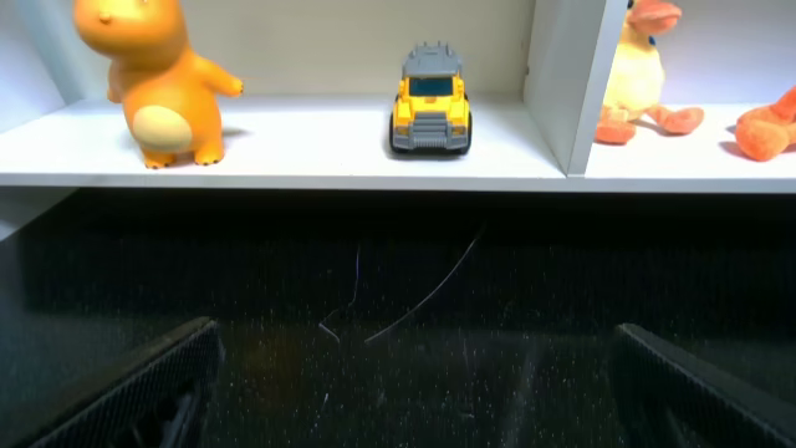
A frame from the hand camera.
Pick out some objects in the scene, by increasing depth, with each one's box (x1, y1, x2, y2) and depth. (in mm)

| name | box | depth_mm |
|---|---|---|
| orange dinosaur toy | [73, 0, 244, 169] | 278 |
| orange dinosaur toy | [735, 87, 796, 162] | 285 |
| yellow toy truck | [389, 44, 473, 154] | 294 |
| yellow duck plush toy | [595, 0, 704, 144] | 331 |

